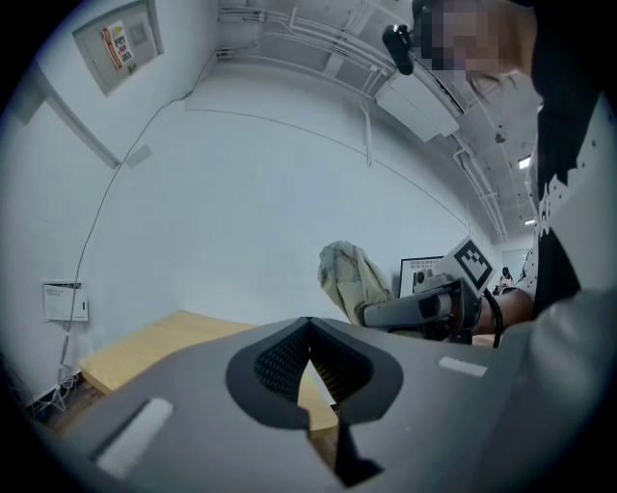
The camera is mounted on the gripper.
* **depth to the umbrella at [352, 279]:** 175 mm
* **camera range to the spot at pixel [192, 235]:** 660 mm
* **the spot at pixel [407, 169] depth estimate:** 1313 mm
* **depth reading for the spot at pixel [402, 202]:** 1167 mm
